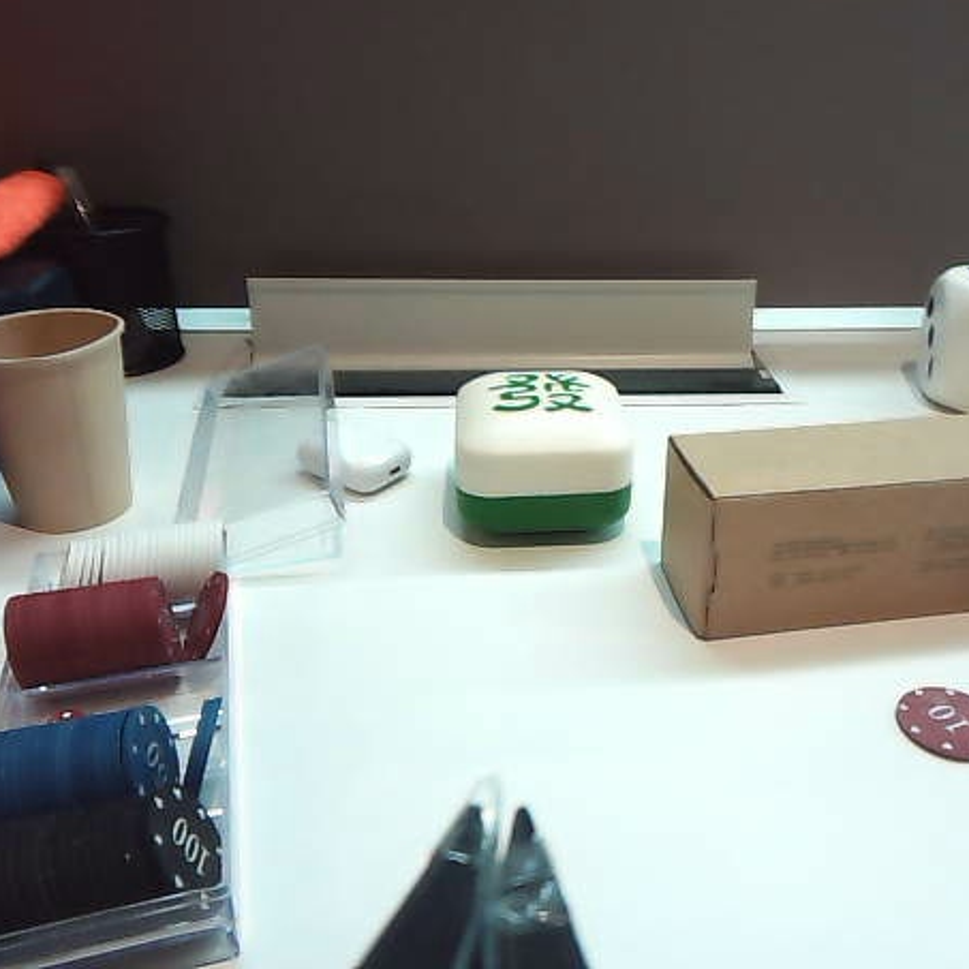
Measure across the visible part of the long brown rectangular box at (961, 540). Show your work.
Real size ≈ 8.8 cm
Edges: (952, 416), (967, 608)
Size in pixels = sqrt((967 - 952)^2 + (608 - 416)^2) = 193 px
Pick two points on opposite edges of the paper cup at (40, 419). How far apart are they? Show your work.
Real size ≈ 10.9 cm
Edges: (35, 312), (46, 532)
Size in pixels = sqrt((46 - 35)^2 + (532 - 312)^2) = 220 px
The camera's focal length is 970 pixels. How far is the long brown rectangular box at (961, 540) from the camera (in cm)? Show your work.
Depth = focal length * real size / size in pixels = 970 * 8.8 / 193 = 44.2 cm
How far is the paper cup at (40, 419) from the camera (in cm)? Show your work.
Depth = focal length * real size / size in pixels = 970 * 10.9 / 220 = 48.1 cm
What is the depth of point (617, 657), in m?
0.393
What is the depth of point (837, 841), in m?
0.311
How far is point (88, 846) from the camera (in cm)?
25.5
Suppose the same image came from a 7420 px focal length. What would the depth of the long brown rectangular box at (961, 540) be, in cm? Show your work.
Depth = focal length * real size / size in pixels = 7420 * 8.8 / 193 = 338.3 cm
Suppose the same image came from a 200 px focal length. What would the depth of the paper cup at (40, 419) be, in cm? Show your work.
Depth = focal length * real size / size in pixels = 200 * 10.9 / 220 = 9.9 cm
